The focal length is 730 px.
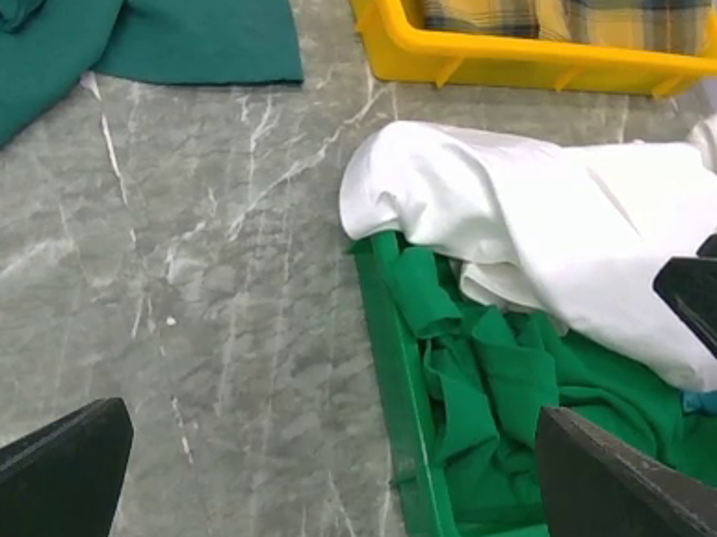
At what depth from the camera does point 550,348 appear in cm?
42.3

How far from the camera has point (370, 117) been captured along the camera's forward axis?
1.777 feet

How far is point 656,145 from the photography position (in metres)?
0.501

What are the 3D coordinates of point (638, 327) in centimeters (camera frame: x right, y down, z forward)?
(16.5, 3.5, 42.6)

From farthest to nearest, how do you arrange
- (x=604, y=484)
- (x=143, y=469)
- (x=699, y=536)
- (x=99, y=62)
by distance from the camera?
1. (x=99, y=62)
2. (x=143, y=469)
3. (x=604, y=484)
4. (x=699, y=536)

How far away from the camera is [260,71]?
0.501 m

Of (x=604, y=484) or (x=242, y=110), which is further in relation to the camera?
(x=242, y=110)

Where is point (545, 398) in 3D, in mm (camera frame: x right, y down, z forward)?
(102, 71, 393)

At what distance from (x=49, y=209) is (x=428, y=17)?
30.4 centimetres

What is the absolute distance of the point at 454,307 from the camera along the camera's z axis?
0.402 meters

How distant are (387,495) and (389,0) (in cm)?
32.7

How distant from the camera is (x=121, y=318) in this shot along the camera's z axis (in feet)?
1.322

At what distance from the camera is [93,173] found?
1.417ft

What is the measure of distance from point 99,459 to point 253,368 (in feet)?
0.964

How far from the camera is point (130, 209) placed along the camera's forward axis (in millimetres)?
432

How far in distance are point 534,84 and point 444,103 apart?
9.5cm

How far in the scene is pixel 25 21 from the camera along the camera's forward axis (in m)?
0.438

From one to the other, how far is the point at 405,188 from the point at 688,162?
0.700 feet

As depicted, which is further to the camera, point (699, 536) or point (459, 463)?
point (459, 463)

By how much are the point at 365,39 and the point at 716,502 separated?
51.4 centimetres

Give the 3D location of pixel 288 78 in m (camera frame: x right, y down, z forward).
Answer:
(-0.048, -0.129, 0.511)

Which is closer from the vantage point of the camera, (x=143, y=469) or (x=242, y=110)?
(x=143, y=469)

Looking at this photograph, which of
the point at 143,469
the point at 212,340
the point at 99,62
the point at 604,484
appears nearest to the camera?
the point at 604,484
